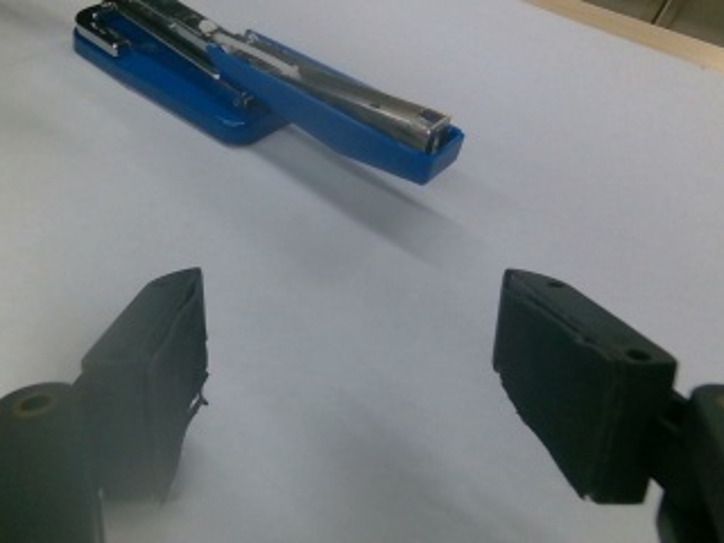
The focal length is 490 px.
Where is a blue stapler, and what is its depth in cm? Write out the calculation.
Position in the image: (236, 82)
Opposite edges: (241, 144), (283, 47)
Size in the image = √((283 - 241)² + (144 - 47)²) = 106 px
Actual size ≈ 4.4 cm
Depth = focal length × actual size / size in the image = 490 × 4.4 / 106 = 20.3 cm
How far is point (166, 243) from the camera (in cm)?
17.6
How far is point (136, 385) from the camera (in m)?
0.067
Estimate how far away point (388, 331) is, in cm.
15.7
